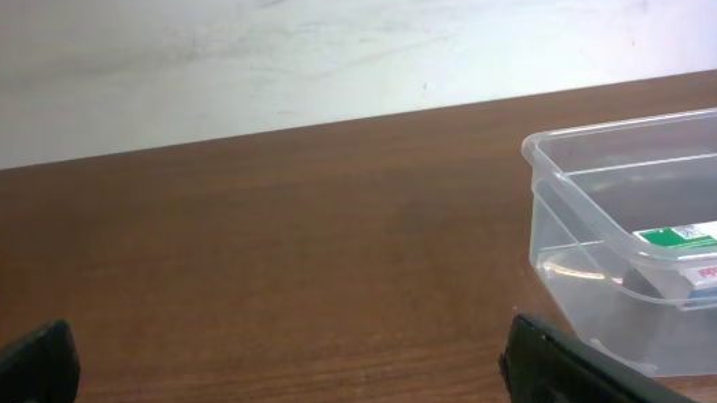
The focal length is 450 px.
4 in forward along the gripper axis — would that still leave it short of the container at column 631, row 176?
A. No B. Yes
Answer: B.
hmm, the container... left of my hand or right?
A. right B. left
Answer: A.
